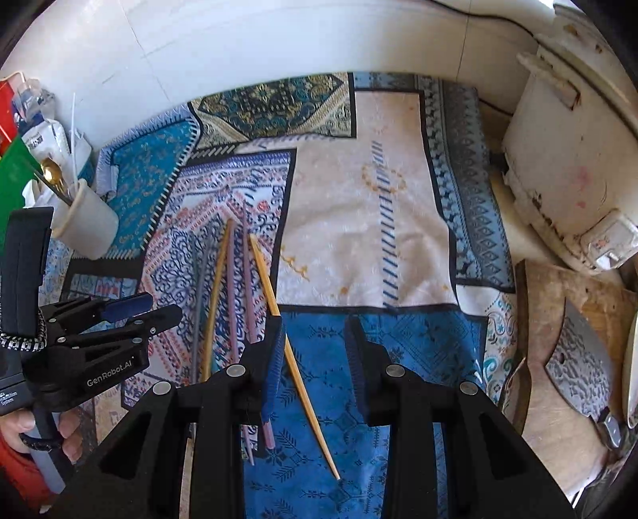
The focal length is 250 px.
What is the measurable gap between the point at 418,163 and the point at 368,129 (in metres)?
0.082

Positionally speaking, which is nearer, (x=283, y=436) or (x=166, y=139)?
(x=283, y=436)

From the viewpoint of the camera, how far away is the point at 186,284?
0.228 metres

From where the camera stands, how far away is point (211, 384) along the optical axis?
66mm

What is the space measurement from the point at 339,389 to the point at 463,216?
0.690 ft

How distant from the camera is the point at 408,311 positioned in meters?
0.192

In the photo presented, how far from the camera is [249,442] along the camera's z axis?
0.531 ft

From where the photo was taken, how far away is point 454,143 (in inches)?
9.45

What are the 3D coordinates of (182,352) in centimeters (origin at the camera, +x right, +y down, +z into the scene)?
(-12.3, 8.5, 20.0)

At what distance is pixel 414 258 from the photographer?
209mm

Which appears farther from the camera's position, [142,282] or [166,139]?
[166,139]

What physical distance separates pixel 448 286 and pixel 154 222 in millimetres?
339

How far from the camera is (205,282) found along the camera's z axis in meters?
0.226

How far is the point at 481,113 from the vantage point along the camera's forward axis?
22.6 cm

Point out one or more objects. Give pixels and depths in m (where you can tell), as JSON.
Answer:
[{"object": "gold spoon", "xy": [52, 174]}, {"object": "scuffed white cooker", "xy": [570, 168]}, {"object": "yellow chopstick", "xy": [297, 376], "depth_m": 0.179}, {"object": "white ceramic cup", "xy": [86, 226]}]

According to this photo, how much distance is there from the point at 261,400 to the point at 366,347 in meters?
0.051

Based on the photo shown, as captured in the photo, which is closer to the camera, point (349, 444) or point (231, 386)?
point (231, 386)

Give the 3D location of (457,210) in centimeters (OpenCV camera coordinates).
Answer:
(15.6, -5.7, 22.8)
